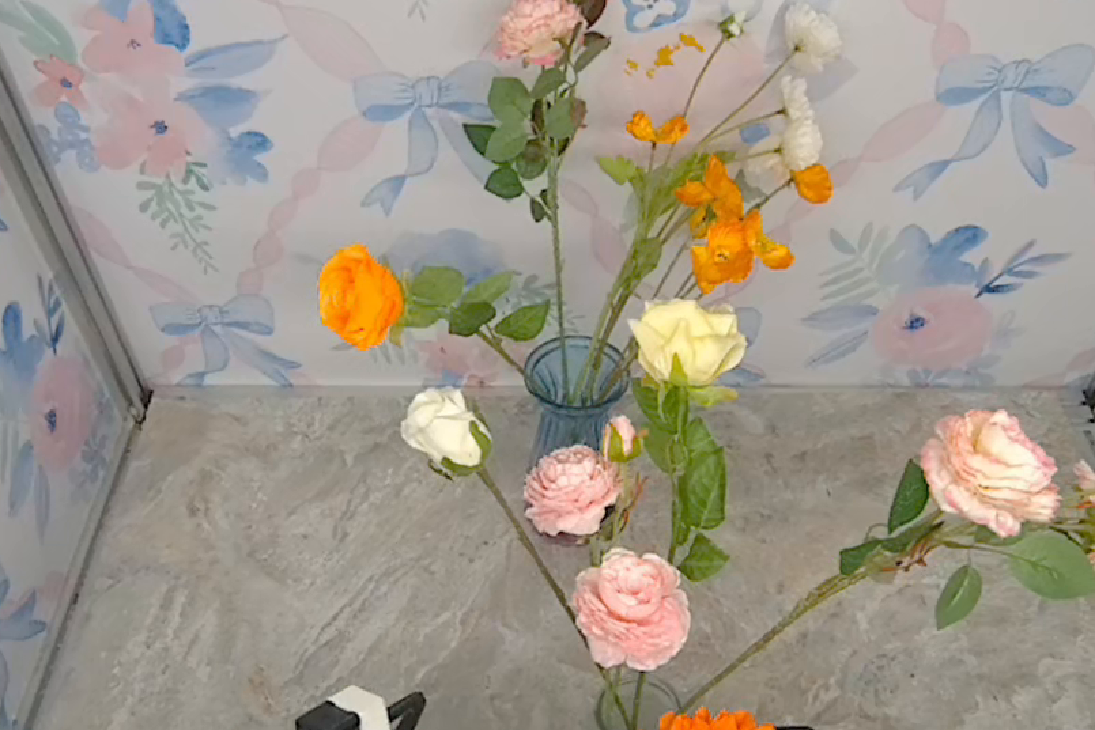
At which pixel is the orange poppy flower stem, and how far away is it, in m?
(729, 239), 0.834 m
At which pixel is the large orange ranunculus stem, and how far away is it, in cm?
(363, 298), 71.9 cm
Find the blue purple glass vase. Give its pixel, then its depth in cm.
(573, 381), 99.2 cm
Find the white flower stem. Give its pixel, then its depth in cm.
(777, 117), 88.5 cm
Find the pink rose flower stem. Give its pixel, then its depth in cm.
(528, 114), 88.0 cm
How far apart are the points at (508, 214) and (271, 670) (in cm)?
49.3
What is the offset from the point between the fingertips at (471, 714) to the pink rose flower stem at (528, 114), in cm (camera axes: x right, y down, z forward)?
3.3, -48.1, 18.1
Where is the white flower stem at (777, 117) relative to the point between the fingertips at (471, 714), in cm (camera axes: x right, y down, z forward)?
25.0, -48.1, 18.6
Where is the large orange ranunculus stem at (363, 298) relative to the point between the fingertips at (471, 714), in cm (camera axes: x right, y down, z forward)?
-7.8, -29.0, 2.0
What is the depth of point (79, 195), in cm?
105.5
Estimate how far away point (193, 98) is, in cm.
97.6
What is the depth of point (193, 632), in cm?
102.4
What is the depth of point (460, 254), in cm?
112.4
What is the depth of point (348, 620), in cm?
103.5
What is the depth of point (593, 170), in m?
0.873
